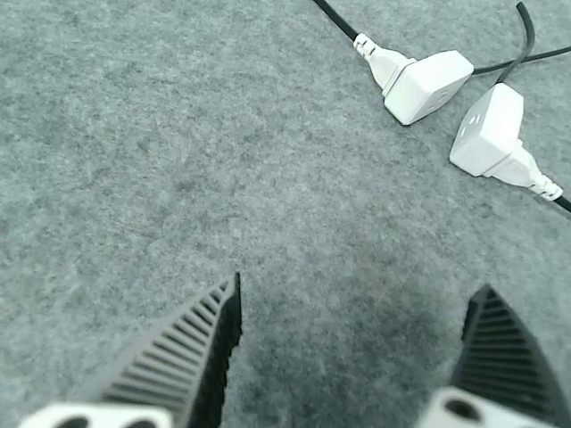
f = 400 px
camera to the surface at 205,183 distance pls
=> 6.4in
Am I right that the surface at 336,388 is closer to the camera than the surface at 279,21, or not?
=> yes
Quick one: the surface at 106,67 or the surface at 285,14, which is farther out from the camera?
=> the surface at 285,14
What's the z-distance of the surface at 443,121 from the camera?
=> 7.9in
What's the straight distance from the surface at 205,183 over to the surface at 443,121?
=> 4.8in
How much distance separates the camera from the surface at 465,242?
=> 7.1in
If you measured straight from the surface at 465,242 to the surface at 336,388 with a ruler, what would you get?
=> 3.4in
